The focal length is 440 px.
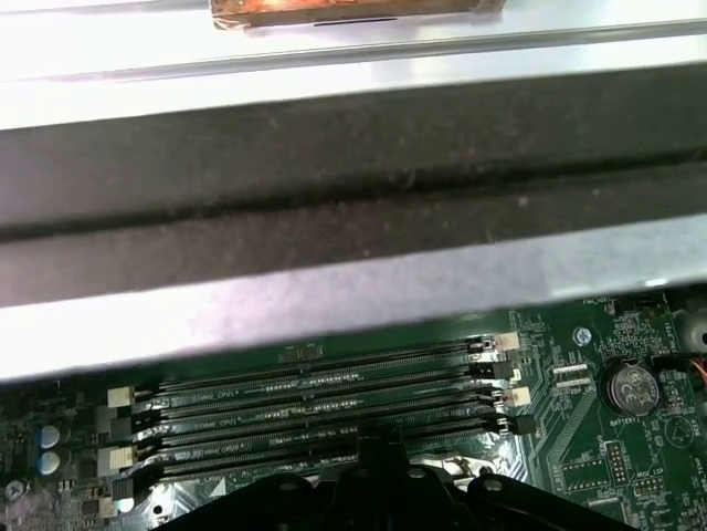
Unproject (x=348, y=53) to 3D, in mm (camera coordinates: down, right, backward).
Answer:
(-114, -3, -228)

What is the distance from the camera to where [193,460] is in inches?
6.51

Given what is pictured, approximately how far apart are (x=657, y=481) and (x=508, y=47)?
0.716 feet

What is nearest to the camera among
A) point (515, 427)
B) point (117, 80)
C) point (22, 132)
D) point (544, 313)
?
point (22, 132)

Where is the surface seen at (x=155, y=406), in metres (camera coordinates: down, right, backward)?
(0.050, -0.073, -0.160)

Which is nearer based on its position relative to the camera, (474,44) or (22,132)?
(22,132)

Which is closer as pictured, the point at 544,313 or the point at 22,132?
the point at 22,132

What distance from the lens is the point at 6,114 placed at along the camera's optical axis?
21.2 cm

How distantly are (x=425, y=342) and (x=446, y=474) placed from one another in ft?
0.228

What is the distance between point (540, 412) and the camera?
178 millimetres

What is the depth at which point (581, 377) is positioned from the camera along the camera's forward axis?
0.596 feet

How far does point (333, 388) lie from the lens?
173 mm

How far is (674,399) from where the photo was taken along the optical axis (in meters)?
0.182

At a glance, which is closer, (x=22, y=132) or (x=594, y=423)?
(x=22, y=132)

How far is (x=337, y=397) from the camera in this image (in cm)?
17.3

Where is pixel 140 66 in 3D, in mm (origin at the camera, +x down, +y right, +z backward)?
(-104, -109, -221)

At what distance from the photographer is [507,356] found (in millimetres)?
175

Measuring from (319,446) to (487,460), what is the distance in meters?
0.067

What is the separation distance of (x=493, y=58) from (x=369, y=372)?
0.179 metres

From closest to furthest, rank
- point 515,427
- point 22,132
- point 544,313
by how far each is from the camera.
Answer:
point 22,132, point 515,427, point 544,313

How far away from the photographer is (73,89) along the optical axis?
21.6cm

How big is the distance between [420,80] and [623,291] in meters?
0.219

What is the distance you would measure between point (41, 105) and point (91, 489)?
181 millimetres
